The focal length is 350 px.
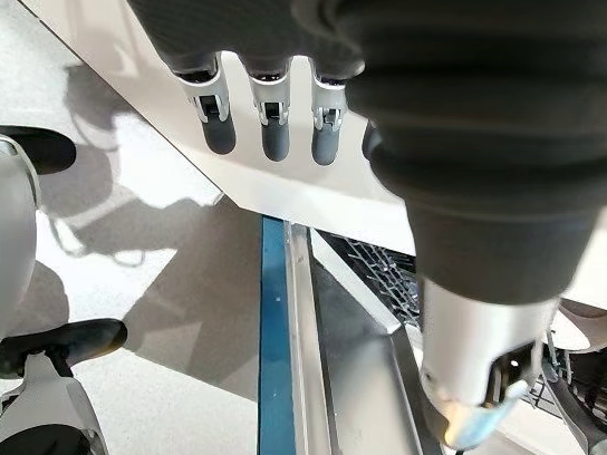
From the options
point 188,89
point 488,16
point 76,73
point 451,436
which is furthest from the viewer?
point 76,73

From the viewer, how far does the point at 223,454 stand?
0.843 m

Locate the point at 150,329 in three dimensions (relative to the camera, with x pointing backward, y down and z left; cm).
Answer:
(-67.3, 19.8, 29.7)

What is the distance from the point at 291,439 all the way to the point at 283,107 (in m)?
0.285

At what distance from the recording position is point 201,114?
6.09 inches

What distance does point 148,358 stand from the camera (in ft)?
2.235

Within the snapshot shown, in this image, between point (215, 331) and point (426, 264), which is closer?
point (426, 264)

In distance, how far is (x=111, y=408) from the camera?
2.150 feet

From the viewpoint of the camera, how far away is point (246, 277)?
0.779 metres

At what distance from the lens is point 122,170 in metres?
0.603

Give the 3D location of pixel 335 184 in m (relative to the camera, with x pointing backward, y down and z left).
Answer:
(-0.332, -0.041, -0.030)

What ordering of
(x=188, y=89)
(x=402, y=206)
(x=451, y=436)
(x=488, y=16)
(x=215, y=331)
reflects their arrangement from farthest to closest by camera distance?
(x=215, y=331) → (x=402, y=206) → (x=188, y=89) → (x=451, y=436) → (x=488, y=16)

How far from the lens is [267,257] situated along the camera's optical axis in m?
0.507

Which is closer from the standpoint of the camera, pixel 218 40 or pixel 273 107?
pixel 218 40

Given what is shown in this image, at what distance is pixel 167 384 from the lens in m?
0.713

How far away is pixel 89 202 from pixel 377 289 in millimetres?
558

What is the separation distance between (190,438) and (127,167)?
59.8cm

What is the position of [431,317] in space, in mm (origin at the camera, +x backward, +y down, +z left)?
(-80, 21, -29)

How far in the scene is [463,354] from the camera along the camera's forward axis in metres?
0.078

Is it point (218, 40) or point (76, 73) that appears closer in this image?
point (218, 40)

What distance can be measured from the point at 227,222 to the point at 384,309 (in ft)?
1.313

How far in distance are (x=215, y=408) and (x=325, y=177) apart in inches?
27.30

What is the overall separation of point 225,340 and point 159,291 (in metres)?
0.199
